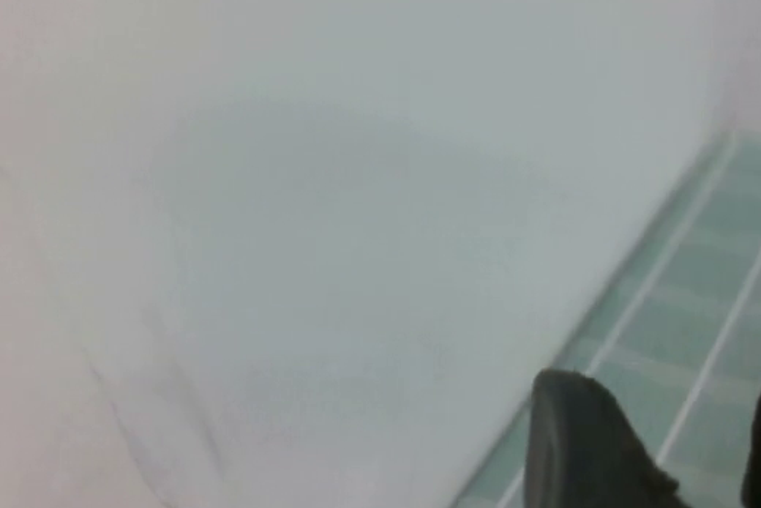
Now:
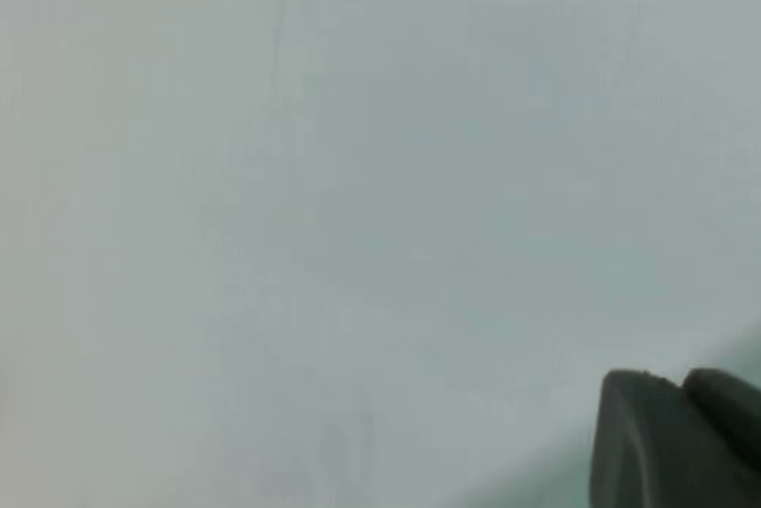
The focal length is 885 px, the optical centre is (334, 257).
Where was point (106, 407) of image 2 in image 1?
out of view
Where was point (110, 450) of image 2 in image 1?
out of view
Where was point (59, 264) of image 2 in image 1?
out of view
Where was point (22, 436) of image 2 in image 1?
out of view
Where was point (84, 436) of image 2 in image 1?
out of view
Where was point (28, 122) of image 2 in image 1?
out of view
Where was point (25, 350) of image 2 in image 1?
out of view
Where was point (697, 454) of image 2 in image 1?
on the gripper
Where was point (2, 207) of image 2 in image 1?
out of view
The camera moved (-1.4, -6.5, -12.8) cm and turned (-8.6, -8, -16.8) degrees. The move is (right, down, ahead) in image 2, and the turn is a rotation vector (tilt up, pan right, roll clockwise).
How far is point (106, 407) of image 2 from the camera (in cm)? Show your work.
Match in image 1: out of view, so can't triangulate
Depth by eye ≈ 39.5 cm
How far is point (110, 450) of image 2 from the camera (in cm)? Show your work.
Match in image 1: out of view, so can't triangulate
Depth by eye ≈ 39.6 cm
